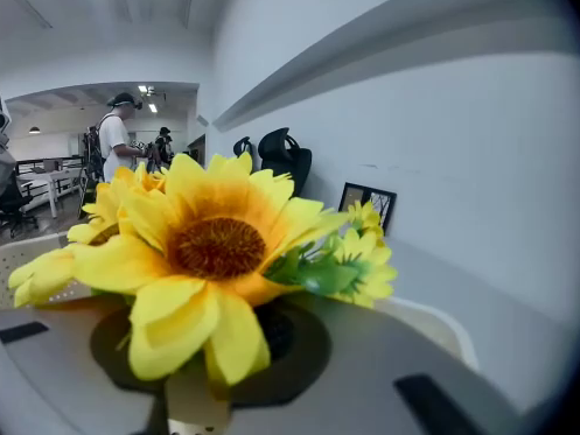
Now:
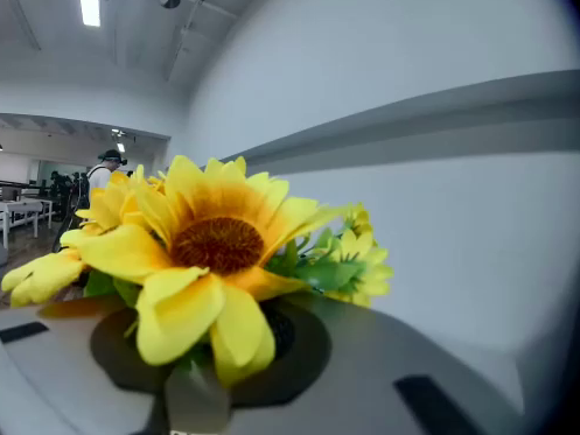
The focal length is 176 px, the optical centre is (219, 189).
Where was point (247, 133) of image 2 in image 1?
[276, 52]
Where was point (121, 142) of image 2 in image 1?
[152, 102]
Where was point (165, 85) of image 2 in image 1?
[185, 32]
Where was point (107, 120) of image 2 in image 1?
[130, 79]
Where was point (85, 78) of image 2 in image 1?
[102, 42]
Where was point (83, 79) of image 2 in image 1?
[100, 44]
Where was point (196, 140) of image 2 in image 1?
[224, 80]
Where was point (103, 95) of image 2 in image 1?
[123, 54]
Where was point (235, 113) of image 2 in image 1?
[260, 37]
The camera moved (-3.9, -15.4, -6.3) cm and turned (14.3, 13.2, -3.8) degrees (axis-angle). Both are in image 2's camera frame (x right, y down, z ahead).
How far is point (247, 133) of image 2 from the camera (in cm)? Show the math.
In image 1: (276, 52)
Lens distortion: too large to triangulate
Depth by eye ≈ 107.8 cm
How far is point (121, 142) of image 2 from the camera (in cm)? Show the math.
In image 1: (152, 102)
Lens distortion: too large to triangulate
Depth by eye ≈ 388.8 cm
